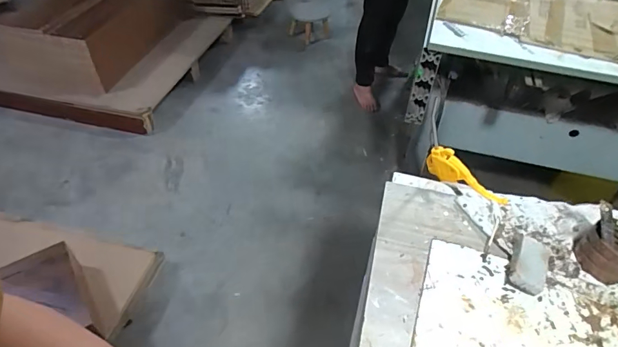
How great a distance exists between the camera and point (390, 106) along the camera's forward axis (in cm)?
234.6

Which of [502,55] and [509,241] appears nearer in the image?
[509,241]

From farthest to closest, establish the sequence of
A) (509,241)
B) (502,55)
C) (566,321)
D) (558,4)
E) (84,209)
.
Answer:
(84,209) → (558,4) → (502,55) → (509,241) → (566,321)

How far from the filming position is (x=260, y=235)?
168.6cm

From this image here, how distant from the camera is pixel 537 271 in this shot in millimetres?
489

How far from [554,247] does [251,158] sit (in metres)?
1.585

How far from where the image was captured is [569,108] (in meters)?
1.358

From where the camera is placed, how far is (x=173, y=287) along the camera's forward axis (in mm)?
1547

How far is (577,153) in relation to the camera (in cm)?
146.2

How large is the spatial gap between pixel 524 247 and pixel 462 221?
85 mm

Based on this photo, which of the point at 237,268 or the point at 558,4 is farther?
the point at 237,268

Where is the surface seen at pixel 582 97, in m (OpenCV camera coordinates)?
(0.894, -0.248, 1.325)

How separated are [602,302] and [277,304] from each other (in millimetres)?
1165

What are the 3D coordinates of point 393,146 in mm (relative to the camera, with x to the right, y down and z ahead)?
(447, -146, 2153)

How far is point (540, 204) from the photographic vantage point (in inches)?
23.88

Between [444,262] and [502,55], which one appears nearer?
[444,262]

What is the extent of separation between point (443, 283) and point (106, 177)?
6.138 ft

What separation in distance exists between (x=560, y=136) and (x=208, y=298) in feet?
4.626

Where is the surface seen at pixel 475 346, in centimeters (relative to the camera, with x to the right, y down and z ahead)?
(18.1, 18.8, 44.2)

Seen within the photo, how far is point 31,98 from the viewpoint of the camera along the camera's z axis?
2.434 m

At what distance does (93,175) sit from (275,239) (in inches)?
40.01

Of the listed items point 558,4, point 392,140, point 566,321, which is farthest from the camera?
point 392,140

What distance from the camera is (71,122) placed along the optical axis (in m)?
2.419
